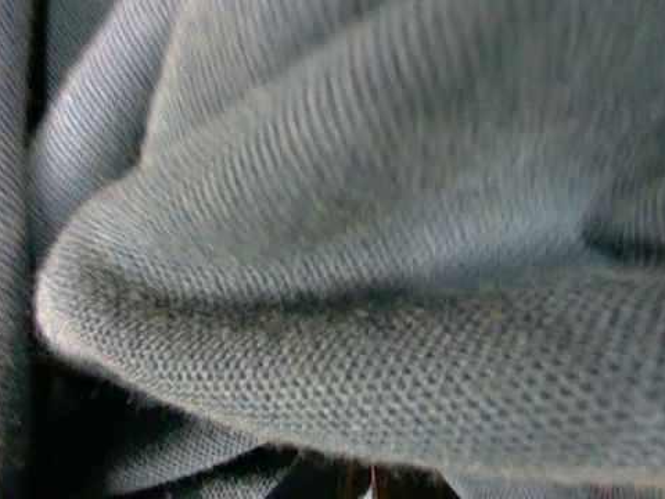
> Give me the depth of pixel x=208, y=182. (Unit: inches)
Approx. 3 inches.
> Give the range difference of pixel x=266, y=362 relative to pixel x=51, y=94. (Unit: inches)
Approx. -1 inch.
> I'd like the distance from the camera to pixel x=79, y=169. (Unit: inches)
Approx. 3 inches.
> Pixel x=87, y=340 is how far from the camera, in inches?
Approx. 3 inches.
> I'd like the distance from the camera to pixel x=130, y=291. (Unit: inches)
Approx. 3 inches.
